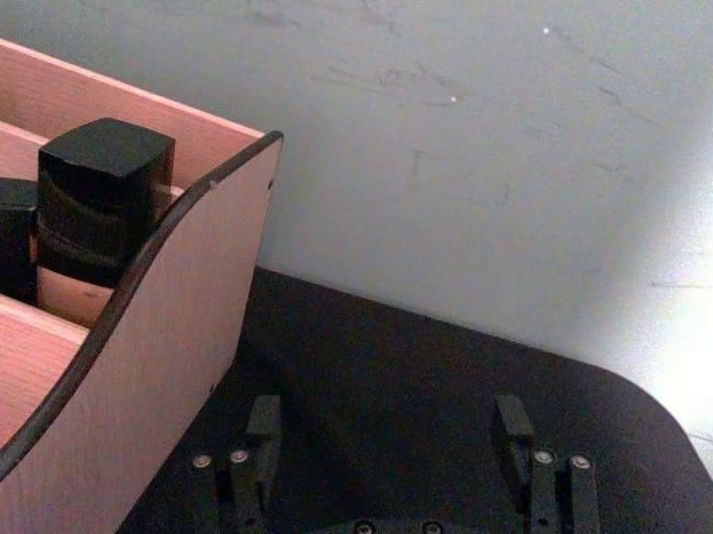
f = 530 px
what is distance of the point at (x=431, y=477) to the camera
0.272 meters
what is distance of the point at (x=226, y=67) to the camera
0.320 meters
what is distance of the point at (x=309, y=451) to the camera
0.263 meters
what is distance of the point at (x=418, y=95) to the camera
0.315 meters
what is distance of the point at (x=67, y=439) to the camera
0.140 meters
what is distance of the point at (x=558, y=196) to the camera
0.338 meters
